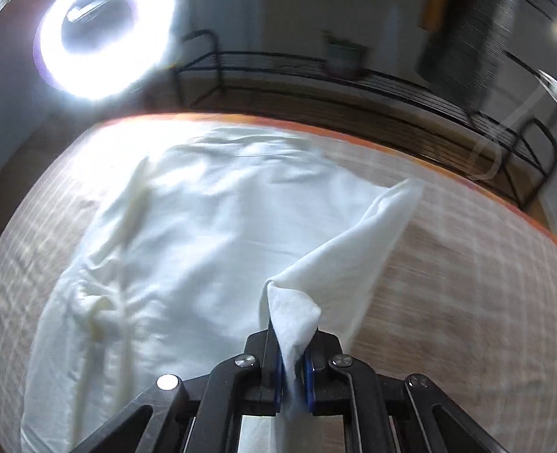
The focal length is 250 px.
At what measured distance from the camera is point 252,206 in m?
0.232

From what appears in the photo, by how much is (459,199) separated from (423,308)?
0.551 feet

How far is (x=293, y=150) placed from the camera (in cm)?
29.0

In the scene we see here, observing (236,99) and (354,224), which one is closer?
(354,224)

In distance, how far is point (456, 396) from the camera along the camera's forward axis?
0.433 ft

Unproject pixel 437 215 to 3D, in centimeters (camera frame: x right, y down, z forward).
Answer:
(17.6, -1.6, 24.2)

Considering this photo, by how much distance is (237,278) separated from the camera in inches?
7.42

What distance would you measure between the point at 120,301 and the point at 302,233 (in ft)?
0.553

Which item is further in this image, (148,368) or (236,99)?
(236,99)

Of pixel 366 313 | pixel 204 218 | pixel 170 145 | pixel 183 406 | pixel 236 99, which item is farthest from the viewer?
pixel 236 99

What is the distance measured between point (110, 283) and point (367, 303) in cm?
22.6

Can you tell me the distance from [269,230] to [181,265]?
0.081 meters

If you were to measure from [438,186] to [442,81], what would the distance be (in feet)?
1.458

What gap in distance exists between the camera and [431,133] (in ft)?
3.213

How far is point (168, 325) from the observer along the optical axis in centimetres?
17.0

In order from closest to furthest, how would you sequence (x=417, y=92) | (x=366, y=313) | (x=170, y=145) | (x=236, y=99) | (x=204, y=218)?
(x=366, y=313) → (x=204, y=218) → (x=170, y=145) → (x=417, y=92) → (x=236, y=99)

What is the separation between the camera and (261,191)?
0.245 m

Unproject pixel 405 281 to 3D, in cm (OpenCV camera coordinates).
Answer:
(11.2, 4.7, 19.9)

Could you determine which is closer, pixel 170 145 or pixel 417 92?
pixel 170 145

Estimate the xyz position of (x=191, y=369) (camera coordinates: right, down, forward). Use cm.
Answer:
(-6.2, 9.9, 15.0)

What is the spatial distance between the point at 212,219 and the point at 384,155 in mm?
222

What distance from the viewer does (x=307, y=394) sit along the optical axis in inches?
2.65

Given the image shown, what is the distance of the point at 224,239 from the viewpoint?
210 mm
